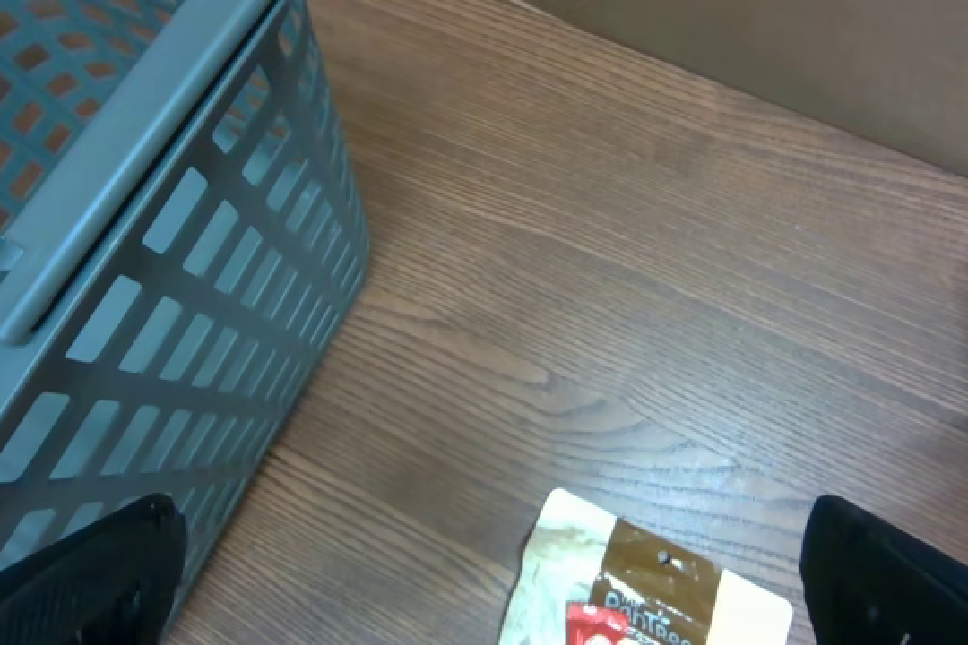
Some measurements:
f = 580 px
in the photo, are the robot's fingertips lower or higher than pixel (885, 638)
higher
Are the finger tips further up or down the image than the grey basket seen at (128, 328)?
down
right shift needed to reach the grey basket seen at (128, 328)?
no
